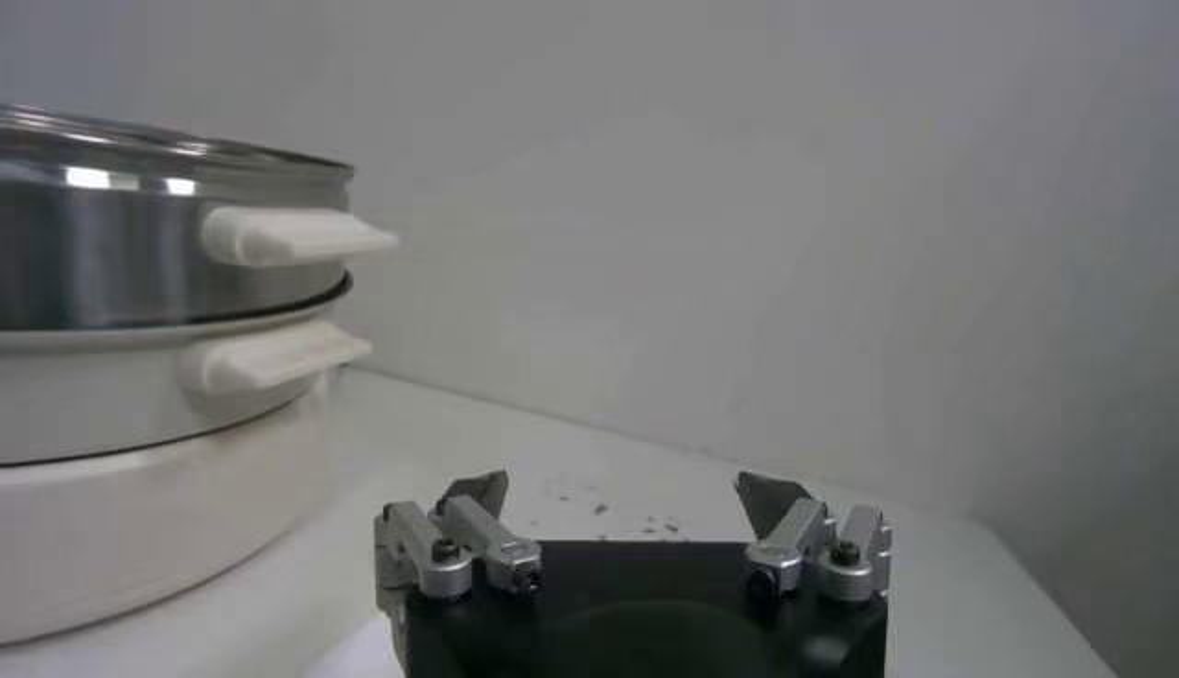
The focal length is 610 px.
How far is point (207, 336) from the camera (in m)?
0.27
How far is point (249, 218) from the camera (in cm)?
25.9
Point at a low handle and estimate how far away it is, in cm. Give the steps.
Position in the image: (255, 362)
Opposite edges: (179, 375), (365, 341)
Apparent size = √((365 − 179)² + (375 − 341)²) = 189 px
Actual size ≈ 8.9 cm
Distance from the camera = focal length × actual size ÷ apparent size = 610 × 8.9 ÷ 189 = 28.7 cm
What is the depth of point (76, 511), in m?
0.26
